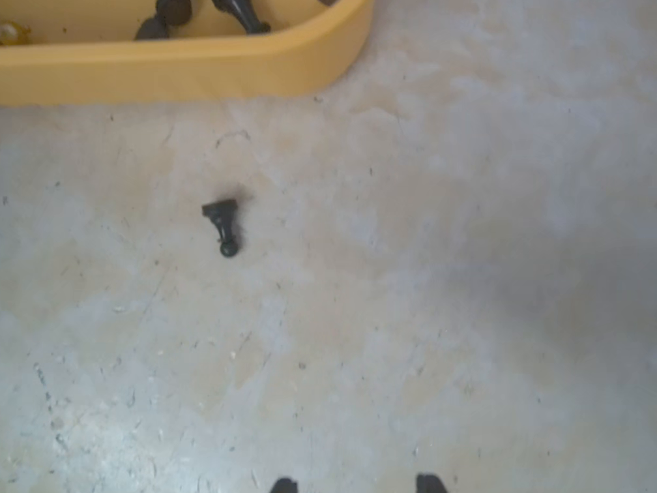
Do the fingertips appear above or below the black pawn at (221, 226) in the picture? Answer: below
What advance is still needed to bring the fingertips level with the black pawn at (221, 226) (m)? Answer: 0.111 m
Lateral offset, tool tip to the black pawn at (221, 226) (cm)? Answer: 6.2 cm left
